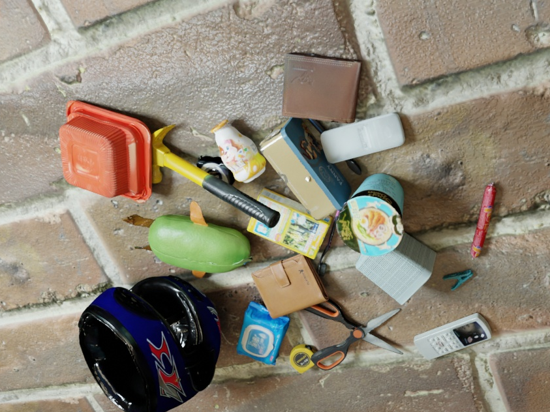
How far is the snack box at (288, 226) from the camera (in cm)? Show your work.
Edge pixels: (256, 199), (328, 230)
Real span: about 14.6 cm
Span in pixels = sqrt((328 - 256)^2 + (230 - 199)^2) = 78 px
Focal length: about 600 px
Distance = focal length * real span / span in pixels = 600 * 14.6 / 78 = 112.3 cm
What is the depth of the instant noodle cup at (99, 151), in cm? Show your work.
Edge pixels: (104, 108), (104, 196)
Real span: about 16.0 cm
Span in pixels = 196 - 108 = 88 px
Distance = focal length * real span / span in pixels = 600 * 16.0 / 88 = 109.1 cm
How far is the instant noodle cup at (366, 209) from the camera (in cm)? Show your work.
Edge pixels: (373, 174), (373, 256)
Real span: about 13.7 cm
Span in pixels = 256 - 174 = 82 px
Distance = focal length * real span / span in pixels = 600 * 13.7 / 82 = 100.2 cm
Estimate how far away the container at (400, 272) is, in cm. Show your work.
Edge pixels: (360, 254), (411, 296)
Real span: about 11.7 cm
Span in pixels = sqrt((411 - 360)^2 + (296 - 254)^2) = 66 px
Distance = focal length * real span / span in pixels = 600 * 11.7 / 66 = 106.4 cm
